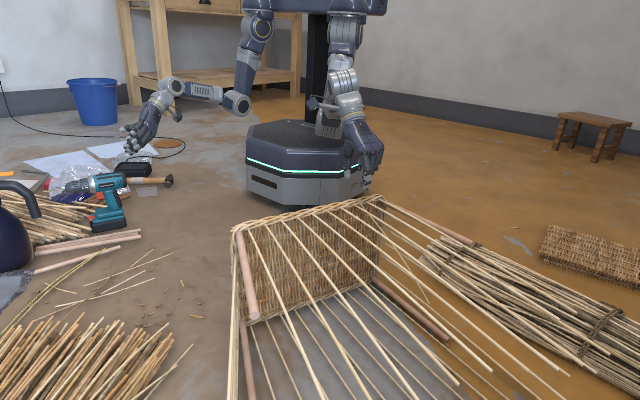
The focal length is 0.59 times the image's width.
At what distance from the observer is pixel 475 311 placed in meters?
1.001

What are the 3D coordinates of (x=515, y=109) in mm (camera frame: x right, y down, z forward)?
(1440, -667, 2846)

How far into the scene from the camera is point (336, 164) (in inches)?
55.25

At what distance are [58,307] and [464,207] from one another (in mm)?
1416

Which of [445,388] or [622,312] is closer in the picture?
[445,388]

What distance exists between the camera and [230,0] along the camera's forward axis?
9.527 feet

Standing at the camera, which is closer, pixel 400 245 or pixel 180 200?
pixel 400 245

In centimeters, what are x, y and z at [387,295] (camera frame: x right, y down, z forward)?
(18.2, 25.7, 104.2)

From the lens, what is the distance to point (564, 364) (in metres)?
0.853

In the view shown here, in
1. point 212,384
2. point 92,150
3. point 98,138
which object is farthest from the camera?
point 98,138

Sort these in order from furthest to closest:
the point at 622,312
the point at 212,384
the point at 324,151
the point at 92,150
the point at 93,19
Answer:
the point at 93,19, the point at 92,150, the point at 324,151, the point at 622,312, the point at 212,384

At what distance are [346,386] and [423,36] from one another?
2996mm

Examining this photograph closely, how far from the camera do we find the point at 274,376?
0.783 metres

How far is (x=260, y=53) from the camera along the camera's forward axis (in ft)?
4.931

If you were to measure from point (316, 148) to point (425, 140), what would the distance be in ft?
4.521

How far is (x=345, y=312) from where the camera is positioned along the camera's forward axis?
971 millimetres

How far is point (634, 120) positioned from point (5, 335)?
3198 mm

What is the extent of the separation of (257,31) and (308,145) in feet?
1.554

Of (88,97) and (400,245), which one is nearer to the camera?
(400,245)

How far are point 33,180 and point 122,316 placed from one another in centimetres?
106.5

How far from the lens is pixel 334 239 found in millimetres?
956

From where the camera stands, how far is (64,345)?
2.565 ft

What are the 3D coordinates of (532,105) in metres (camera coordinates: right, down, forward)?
(1.523, -0.677, 2.770)
